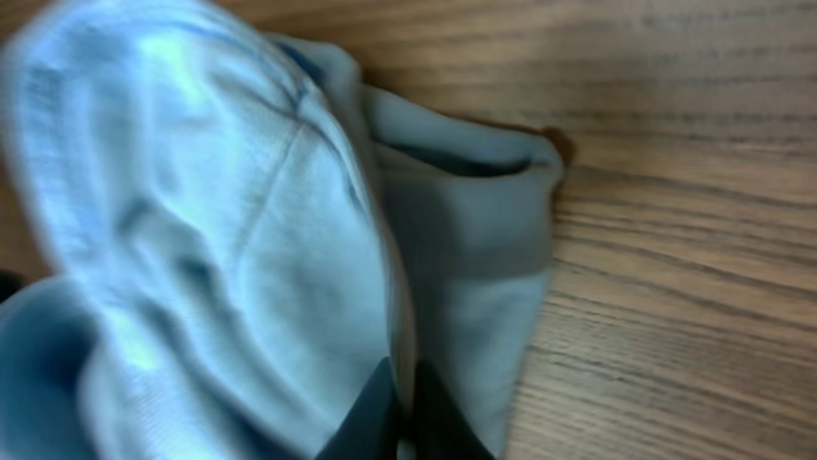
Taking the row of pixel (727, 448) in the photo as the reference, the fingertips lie above it.
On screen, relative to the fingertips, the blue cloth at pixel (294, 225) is higher.
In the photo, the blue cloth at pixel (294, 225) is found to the left of the gripper.
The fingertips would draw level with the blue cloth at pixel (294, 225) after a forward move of 2.2 in.
